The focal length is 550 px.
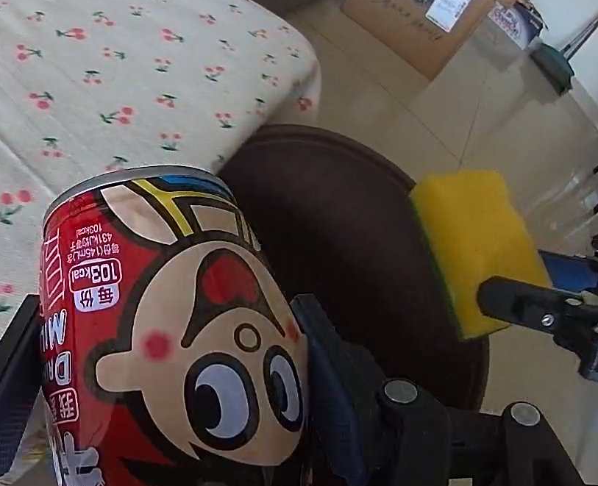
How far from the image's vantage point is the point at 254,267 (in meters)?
0.093

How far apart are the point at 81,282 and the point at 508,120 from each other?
5.195ft

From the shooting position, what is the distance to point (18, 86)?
0.185 meters

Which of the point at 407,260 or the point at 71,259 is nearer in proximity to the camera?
the point at 71,259

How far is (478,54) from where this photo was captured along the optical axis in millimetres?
1606

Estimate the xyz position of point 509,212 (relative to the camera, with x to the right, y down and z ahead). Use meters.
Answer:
(0.117, -0.013, 0.230)

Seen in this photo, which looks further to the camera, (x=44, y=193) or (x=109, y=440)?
(x=44, y=193)

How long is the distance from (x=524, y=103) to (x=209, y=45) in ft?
5.693

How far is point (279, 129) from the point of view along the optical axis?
0.305 meters

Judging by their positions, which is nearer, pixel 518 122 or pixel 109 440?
pixel 109 440

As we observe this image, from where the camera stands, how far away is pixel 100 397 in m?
0.069

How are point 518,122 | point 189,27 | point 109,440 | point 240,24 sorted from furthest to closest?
point 518,122 → point 240,24 → point 189,27 → point 109,440

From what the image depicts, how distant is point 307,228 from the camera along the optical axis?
407mm

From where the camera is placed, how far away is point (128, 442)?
0.066 meters

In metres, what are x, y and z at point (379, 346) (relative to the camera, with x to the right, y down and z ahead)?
(0.081, 0.099, 0.423)

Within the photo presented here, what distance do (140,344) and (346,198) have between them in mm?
314

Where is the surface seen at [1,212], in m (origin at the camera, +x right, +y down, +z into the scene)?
(-0.118, -0.010, 0.152)

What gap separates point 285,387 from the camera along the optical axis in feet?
0.269

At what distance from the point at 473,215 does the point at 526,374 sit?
0.783 m

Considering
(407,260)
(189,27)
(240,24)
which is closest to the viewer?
(189,27)

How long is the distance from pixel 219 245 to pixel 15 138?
0.476ft

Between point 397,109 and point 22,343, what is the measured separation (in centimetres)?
101.2

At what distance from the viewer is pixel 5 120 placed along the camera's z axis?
0.563 ft
